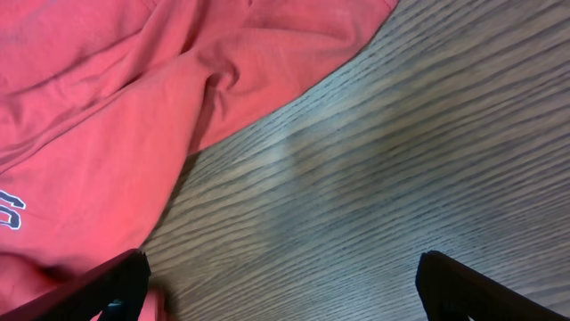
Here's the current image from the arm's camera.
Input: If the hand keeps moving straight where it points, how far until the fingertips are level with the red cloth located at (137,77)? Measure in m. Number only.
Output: 0.152
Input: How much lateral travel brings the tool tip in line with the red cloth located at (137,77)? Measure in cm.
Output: left by 11.1
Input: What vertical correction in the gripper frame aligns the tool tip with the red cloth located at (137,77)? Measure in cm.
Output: up by 3.7
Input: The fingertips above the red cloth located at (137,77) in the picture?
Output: no
